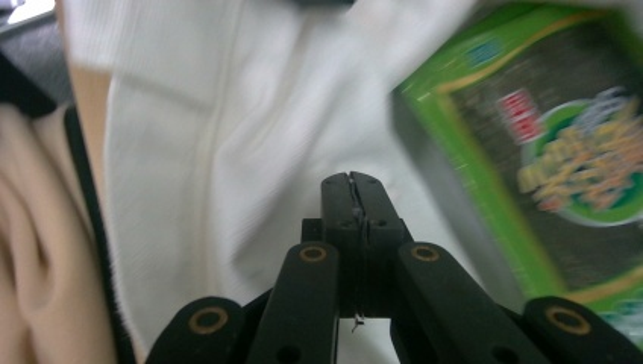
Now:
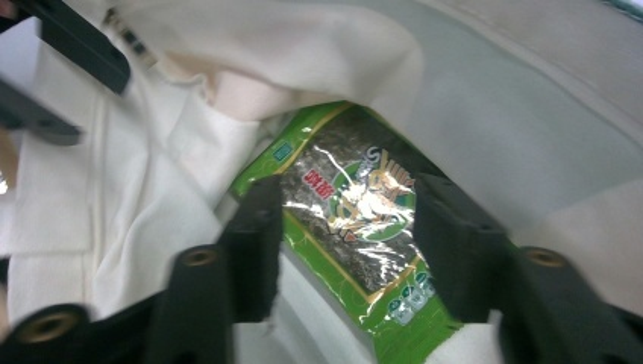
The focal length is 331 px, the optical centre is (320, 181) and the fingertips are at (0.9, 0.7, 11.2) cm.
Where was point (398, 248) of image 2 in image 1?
[620, 242]
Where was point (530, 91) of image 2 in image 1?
out of view
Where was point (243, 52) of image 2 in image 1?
out of view
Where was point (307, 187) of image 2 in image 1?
[502, 115]
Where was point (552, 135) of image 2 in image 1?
out of view
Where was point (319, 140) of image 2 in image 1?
[538, 53]
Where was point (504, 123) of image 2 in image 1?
out of view
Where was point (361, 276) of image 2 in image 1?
[561, 263]
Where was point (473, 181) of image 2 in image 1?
out of view
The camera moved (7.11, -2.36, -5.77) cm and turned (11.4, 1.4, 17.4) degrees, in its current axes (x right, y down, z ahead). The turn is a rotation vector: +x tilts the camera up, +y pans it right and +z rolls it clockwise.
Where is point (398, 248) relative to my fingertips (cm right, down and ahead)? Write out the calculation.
Match in image 1: (620, 242)
Lens distortion: small
With the camera's turn undone = (620, 242) rotated by (-11.4, -1.4, -17.4) degrees = (628, 215)
Parallax in x = 628 - 398 = 230 px
Pixels from centre = 628 - 320 = 308 px
Depth = (focal length * move right - pixels from centre * move ahead) / parallax = (331 * 7.11 - 308 * (-5.77)) / 230 = (2353.41 - (-1777.16)) / 230 = 4130.57 / 230 = 18.0 cm
Right of the camera = (x - centre x) * depth / focal length = (398 - 320) * 18.0 / 331 = 4.2 cm
Down from the camera = (y - centre y) * depth / focal length = (248 - 181) * 18.0 / 331 = 3.6 cm
Offset = (right, down, depth) - fingertips = (4.2, 3.6, 18.0) - (0.9, 0.7, 11.2) = (3.3, 2.9, 6.8) cm
Is that point where the fingertips would close? no
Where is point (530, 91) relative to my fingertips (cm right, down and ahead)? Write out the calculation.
Match in image 1: out of view, so can't triangulate
Depth: about 13.1 cm
Right of the camera = (x - centre x) * depth / focal length = (530 - 320) * 13.1 / 331 = 8.3 cm
Down from the camera = (y - centre y) * depth / focal length = (91 - 181) * 13.1 / 331 = -3.6 cm
Offset = (right, down, depth) - fingertips = (8.3, -3.6, 13.1) - (0.9, 0.7, 11.2) = (7.4, -4.3, 1.9) cm
Is that point where the fingertips would close? no
